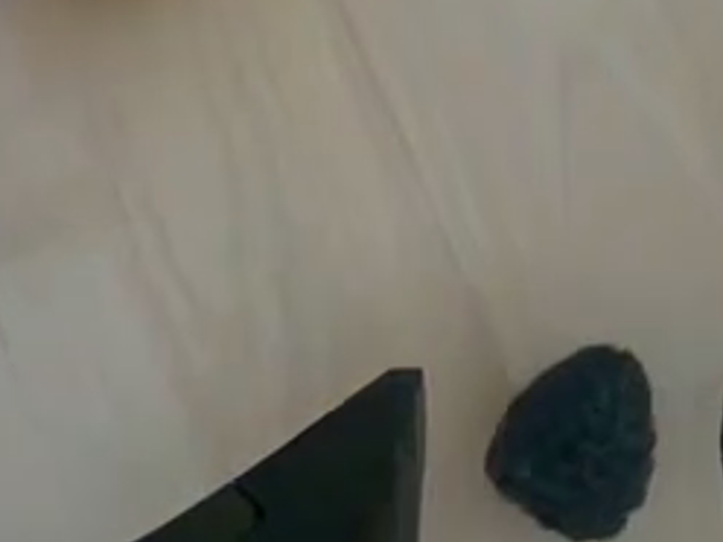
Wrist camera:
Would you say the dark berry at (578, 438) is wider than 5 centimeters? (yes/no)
no

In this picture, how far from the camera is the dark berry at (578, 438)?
about 13.4 centimeters

